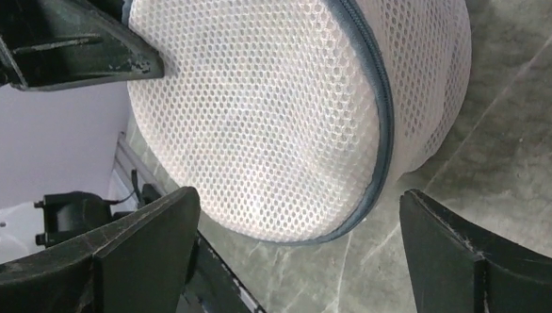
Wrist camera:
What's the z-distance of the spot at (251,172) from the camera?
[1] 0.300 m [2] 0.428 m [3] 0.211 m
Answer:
[3] 0.211 m
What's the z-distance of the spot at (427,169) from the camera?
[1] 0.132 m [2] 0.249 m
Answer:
[2] 0.249 m
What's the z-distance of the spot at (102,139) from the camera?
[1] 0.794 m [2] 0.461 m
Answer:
[1] 0.794 m
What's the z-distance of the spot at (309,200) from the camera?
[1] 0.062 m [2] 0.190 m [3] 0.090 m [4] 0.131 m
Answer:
[2] 0.190 m
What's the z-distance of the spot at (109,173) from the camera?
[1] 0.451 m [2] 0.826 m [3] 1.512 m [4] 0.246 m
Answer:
[2] 0.826 m
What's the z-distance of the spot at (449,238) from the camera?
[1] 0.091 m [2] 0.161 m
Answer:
[1] 0.091 m
